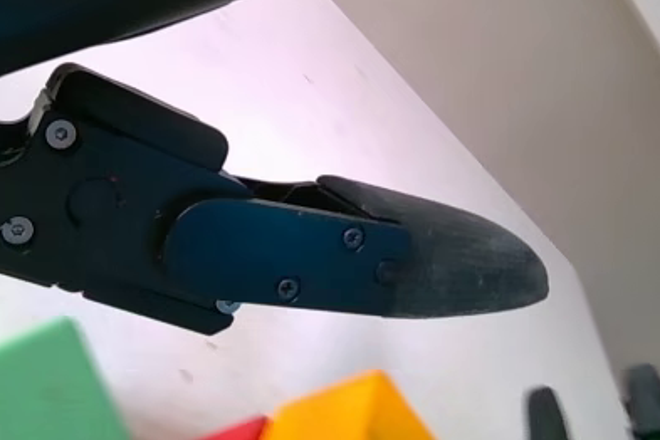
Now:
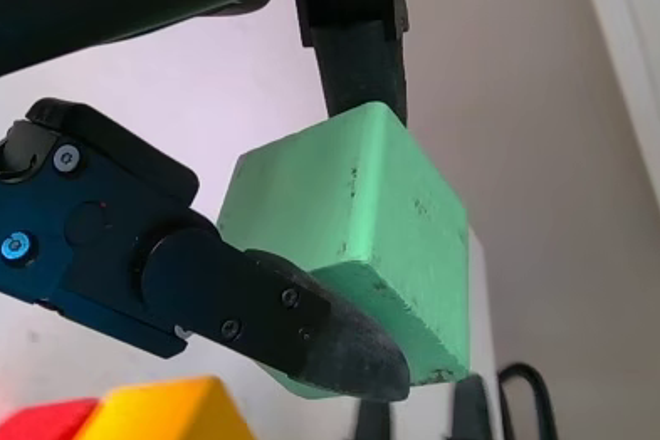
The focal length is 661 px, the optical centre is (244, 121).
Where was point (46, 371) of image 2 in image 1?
[203, 410]
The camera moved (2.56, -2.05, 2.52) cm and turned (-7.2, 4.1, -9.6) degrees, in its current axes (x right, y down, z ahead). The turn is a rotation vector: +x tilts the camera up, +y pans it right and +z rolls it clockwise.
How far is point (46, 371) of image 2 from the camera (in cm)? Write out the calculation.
Same point in image 1: (203, 410)
Lens distortion: small
Corrected for the turn = (203, 410) rotated by (7.2, -4.1, 9.6) degrees = (119, 304)
Shift in x = 119 - 46 = 73 px
Pixels from centre = 119 - 244 = -125 px
Depth = (focal length * move right - pixels from centre * move ahead) / shift = (661 * 2.56 - (-125) * 2.52) / 73 = (1692.16 - (-315)) / 73 = 2007.16 / 73 = 27.5 cm
